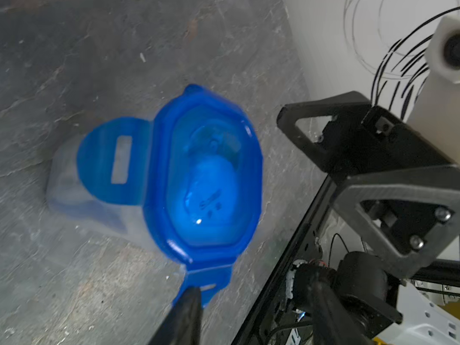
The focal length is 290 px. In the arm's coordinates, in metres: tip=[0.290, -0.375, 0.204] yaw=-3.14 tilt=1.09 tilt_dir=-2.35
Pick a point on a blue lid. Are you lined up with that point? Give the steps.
Blue lid: at (202, 209)
Spot straight below the gripper: (40, 242)
Error right in the image ≈ 0.016 m
Error up in the image ≈ 0.024 m
Image right, in the arm's axes = (cos(yaw), sin(yaw)) = (cos(-3.14), sin(-3.14)) = (-1.000, -0.002)
Image up, in the arm's axes = (-sin(yaw), cos(yaw)) = (0.002, -1.000)
Move = error right × image right + error up × image up = 0.016 × (-1.000, -0.002) + 0.024 × (0.002, -1.000) = (-0.016, -0.024) m
Target = tip + move = (0.290, -0.375) + (-0.016, -0.024) = (0.274, -0.399) m
Length of the move = √((-0.016)² + (-0.024)²) = 0.029 m
Lined up (within 0.02 m)? 0.029 ≥ 0.02, so no
